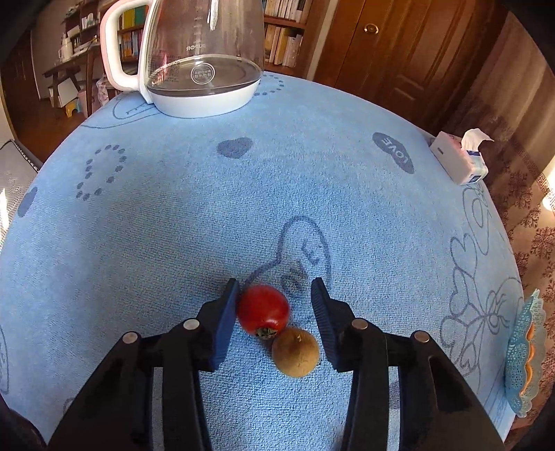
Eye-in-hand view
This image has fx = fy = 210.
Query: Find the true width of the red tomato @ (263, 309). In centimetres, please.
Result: My estimate is 2.8 cm.
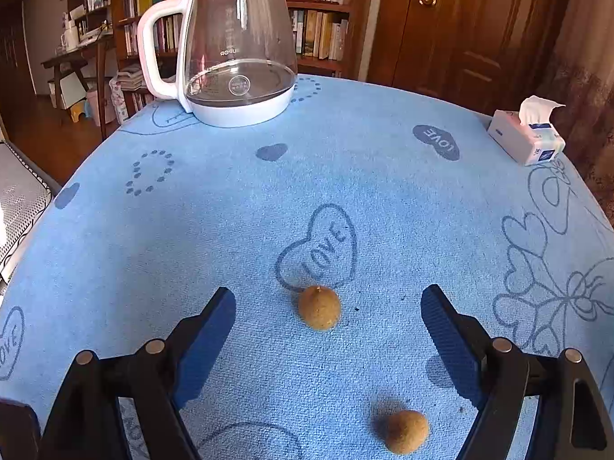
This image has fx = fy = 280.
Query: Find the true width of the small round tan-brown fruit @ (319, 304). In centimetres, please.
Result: My estimate is 2.6 cm.
